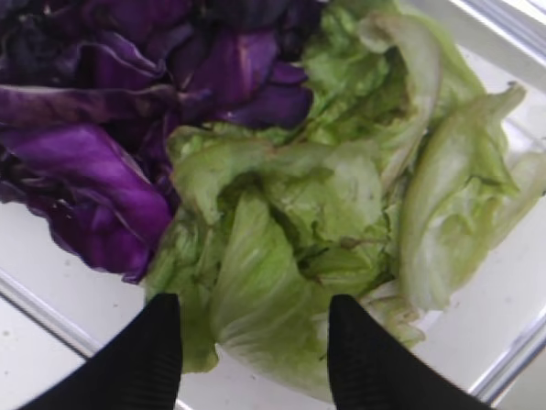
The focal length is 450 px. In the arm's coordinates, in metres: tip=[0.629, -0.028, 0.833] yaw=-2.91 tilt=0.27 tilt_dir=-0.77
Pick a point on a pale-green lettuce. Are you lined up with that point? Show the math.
Pale-green lettuce: at (271, 276)
Where the gripper would land: (256, 325)
Error right in the image ≈ 0.004 m
Error up in the image ≈ 0.014 m
Image right, in the arm's axes = (cos(yaw), sin(yaw)) = (cos(-2.91), sin(-2.91)) = (-0.973, -0.230)
Image up, in the arm's axes = (-sin(yaw), cos(yaw)) = (0.230, -0.973)
Move = error right * image right + error up * image up = 0.004 * (-0.973, -0.230) + 0.014 * (0.230, -0.973) = (-0.001, -0.015) m
New position = tip + move = (0.629, -0.028) + (-0.001, -0.015) = (0.628, -0.043) m
Distance to move = sqrt((-0.001)^2 + (-0.015)^2) = 0.015 m
Lined up (within 0.02 m)? 0.015 < 0.02, so yes
